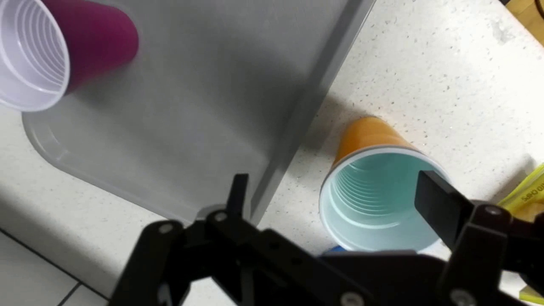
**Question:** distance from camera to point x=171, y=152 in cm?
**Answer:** 36.6 centimeters

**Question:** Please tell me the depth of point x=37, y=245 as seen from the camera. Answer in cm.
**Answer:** 47.3 centimeters

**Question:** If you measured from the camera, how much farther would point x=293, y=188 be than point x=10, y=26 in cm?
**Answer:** 12.1 centimeters

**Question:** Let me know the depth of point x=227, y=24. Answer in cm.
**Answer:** 30.1 centimeters

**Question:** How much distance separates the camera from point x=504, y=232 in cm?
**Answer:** 10.1 centimeters

